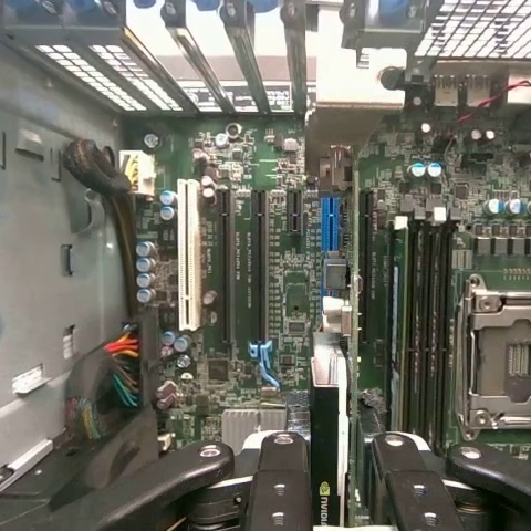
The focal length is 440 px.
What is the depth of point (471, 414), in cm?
26.2
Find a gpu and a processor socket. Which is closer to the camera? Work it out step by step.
Gpu: at (328, 498), depth: about 11.7 cm
Processor socket: at (516, 354), depth: about 26.2 cm
Compare the depths: 11.7 < 26.2
Answer: gpu
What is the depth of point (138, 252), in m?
0.253
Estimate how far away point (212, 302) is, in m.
0.261
